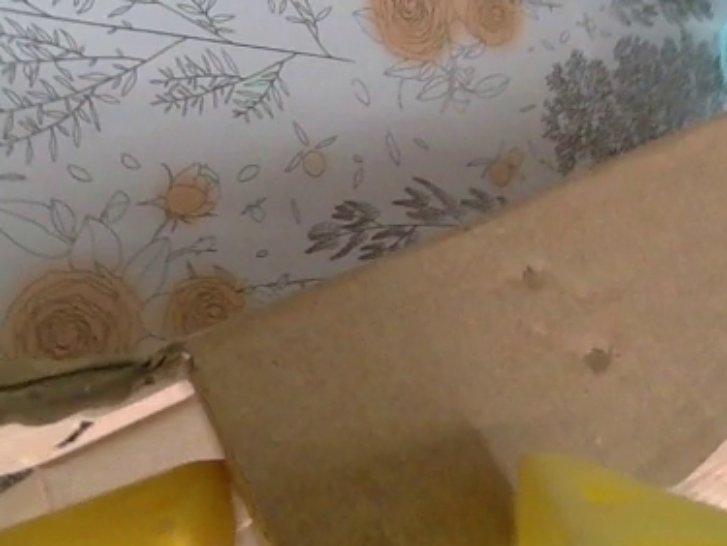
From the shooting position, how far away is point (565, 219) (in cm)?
10.8

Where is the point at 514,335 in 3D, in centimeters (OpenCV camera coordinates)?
(2.0, 0.8, 9.9)

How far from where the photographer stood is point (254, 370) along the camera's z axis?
0.264ft

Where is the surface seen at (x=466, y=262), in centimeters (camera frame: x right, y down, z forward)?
(1.3, -0.1, 9.8)

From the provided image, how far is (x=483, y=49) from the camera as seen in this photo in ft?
1.011

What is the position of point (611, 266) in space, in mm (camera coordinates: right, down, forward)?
(37, -1, 111)

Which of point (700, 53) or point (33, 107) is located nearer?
point (33, 107)

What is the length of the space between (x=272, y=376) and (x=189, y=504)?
1.5 centimetres

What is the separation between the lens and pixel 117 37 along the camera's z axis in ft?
0.739

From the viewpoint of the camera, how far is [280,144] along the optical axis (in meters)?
0.258

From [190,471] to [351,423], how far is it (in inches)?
0.77

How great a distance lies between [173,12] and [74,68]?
0.037m

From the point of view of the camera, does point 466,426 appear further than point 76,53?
No

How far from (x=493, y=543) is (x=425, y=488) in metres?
0.012

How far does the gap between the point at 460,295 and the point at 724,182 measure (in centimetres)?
6.6

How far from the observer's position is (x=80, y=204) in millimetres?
222

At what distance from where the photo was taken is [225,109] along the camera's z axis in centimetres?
24.6

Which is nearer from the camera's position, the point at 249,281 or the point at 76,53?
the point at 76,53

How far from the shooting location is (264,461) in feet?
0.261

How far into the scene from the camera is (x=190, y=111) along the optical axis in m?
0.239

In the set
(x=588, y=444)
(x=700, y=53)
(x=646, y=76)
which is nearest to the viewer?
(x=588, y=444)

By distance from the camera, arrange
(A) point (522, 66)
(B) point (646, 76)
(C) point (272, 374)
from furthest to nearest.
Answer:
(B) point (646, 76), (A) point (522, 66), (C) point (272, 374)

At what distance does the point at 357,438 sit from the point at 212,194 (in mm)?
173
